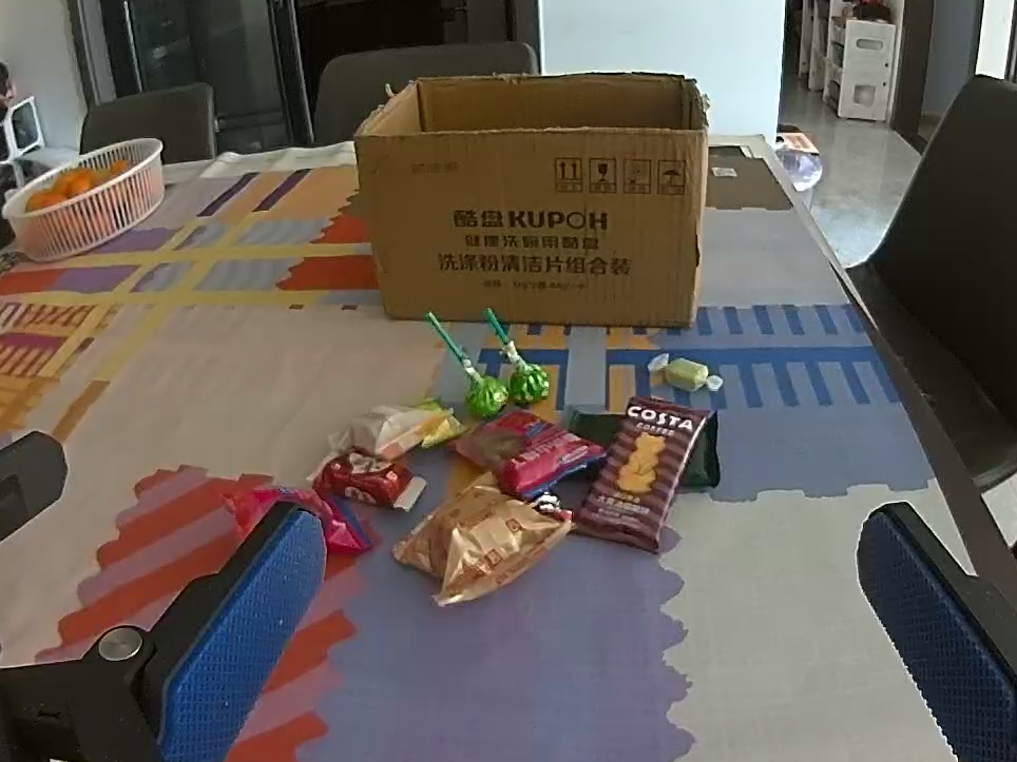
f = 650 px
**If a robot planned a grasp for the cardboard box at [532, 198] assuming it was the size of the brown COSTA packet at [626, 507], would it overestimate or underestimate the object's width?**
Underestimate

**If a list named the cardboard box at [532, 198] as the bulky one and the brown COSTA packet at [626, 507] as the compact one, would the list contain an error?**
No

